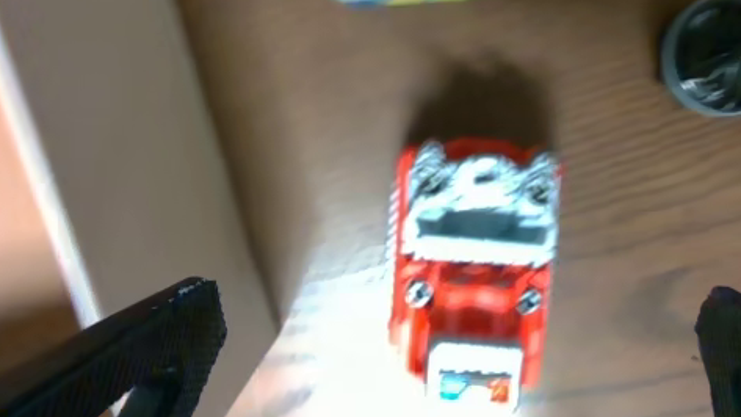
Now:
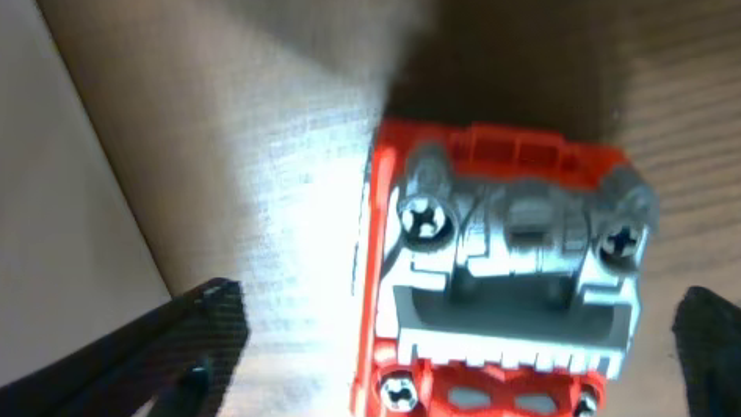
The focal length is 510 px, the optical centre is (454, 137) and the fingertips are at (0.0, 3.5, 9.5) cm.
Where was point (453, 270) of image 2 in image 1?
[443, 212]
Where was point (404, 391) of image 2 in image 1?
[420, 292]
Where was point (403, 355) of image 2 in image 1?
[419, 266]
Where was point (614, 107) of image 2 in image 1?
[549, 136]
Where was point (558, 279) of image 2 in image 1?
[505, 216]
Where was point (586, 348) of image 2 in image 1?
[520, 251]
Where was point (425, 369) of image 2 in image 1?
[432, 271]
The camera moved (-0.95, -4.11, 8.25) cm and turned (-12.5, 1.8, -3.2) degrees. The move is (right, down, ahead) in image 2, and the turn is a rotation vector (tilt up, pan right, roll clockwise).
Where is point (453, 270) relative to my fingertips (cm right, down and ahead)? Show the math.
Match in image 1: (443, 212)
Lens distortion: small
With the camera's turn undone = (443, 212) rotated by (12.5, -1.8, 3.2) degrees = (426, 99)
Parallax in y = 99 - 270 = -171 px
Pixels from centre = 99 - 137 = -38 px
Depth = (focal length × move down - pixels from centre × move ahead) / parallax = (510 × (-4.11) - (-38) × 8.25) / (-171) = (-2096.1 - (-313.5)) / (-171) = -1782.6 / (-171) = 10.4 cm
Right of the camera = (x - centre x) × depth / focal length = (453 - 454) × 10.4 / 510 = 0.0 cm
Down from the camera = (y - centre y) × depth / focal length = (270 - 137) × 10.4 / 510 = 2.7 cm
From the fingertips = (right, down, depth) - fingertips = (0.0, 2.7, 10.4) - (0.0, 3.5, 9.5) = (0.0, -0.8, 0.9) cm
Between the fingers? maybe
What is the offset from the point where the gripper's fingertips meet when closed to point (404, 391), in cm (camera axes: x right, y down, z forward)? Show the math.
Match in image 1: (420, 292)
Lens distortion: small
With the camera's turn undone = (420, 292) rotated by (12.5, -1.8, 3.2) degrees = (400, 174)
Parallax in y = 174 - 391 = -217 px
Pixels from centre = 174 - 137 = 37 px
Depth = (focal length × move down - pixels from centre × move ahead) / parallax = (510 × (-4.11) - 37 × 8.25) / (-217) = (-2096.1 - 305.25) / (-217) = -2401.35 / (-217) = 11.1 cm
Right of the camera = (x - centre x) × depth / focal length = (404 - 454) × 11.1 / 510 = -1.1 cm
Down from the camera = (y - centre y) × depth / focal length = (391 - 137) × 11.1 / 510 = 5.5 cm
From the fingertips = (right, down, depth) - fingertips = (-1.1, 5.5, 11.1) - (0.0, 3.5, 9.5) = (-1.1, 2.0, 1.6) cm
Between the fingers? no
